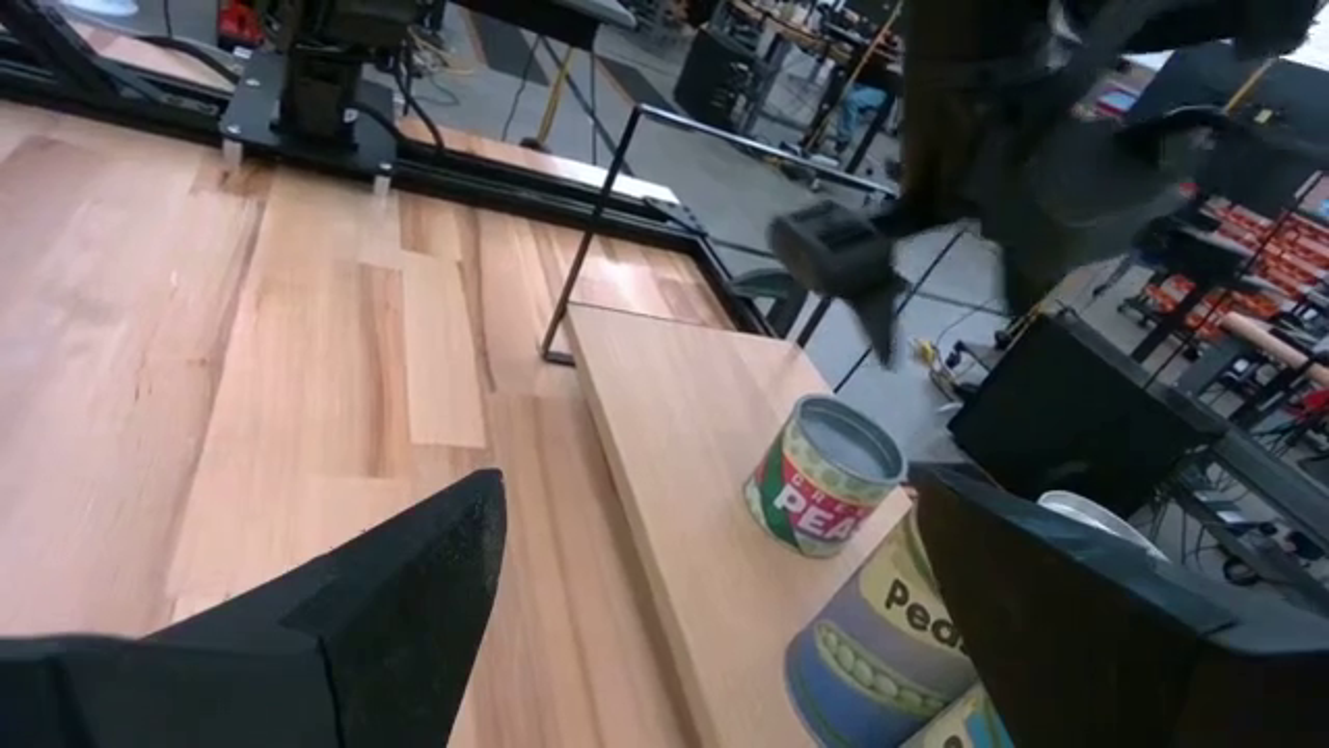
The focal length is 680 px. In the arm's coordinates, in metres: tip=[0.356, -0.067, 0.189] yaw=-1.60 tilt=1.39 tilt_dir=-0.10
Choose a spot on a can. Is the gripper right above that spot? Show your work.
Can: pixel (833, 466)
Going straight down, the gripper lands: below the image
Error right in the image ≈ 0.112 m
Error up in the image ≈ 0.160 m
Image right, in the arm's axes = (cos(yaw), sin(yaw)) = (cos(-1.60), sin(-1.60)) = (-0.029, -1.000)
Image up, in the arm's axes = (-sin(yaw), cos(yaw)) = (1.000, -0.029)
Move = error right × image right + error up × image up = 0.112 × (-0.029, -1.000) + 0.160 × (1.000, -0.029) = (0.157, -0.117) m
Goal = tip + move = (0.356, -0.067) + (0.157, -0.117) = (0.513, -0.184) m
Length of the move = √(0.157² + (-0.117)²) = 0.196 m
Lined up (within 0.02 m)? 0.196 ≥ 0.02, so no
